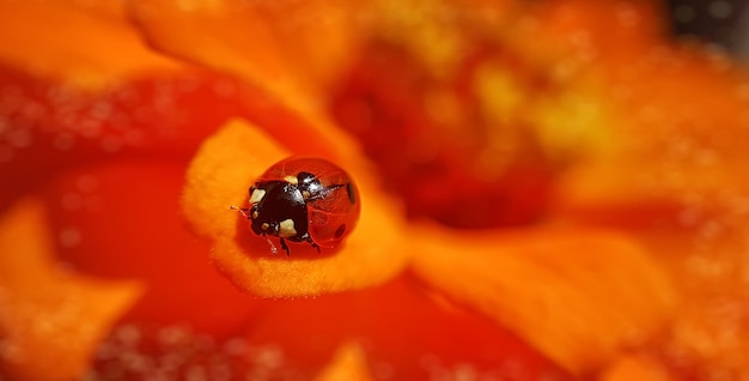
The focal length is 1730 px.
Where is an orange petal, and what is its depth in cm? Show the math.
Position in the image: (553, 288)
Endpoints: (416, 256), (668, 314)
Size in pixels = sqrt((668 - 416)^2 + (314 - 256)^2) = 259 px
Actual size: about 1.6 cm
Depth = focal length * actual size / size in pixels = 1730 * 1.6 / 259 = 10.7 cm
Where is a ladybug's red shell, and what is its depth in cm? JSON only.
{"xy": [302, 197], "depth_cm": 8.5}
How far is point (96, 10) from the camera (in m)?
0.10
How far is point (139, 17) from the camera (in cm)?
10.1
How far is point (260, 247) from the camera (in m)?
0.09
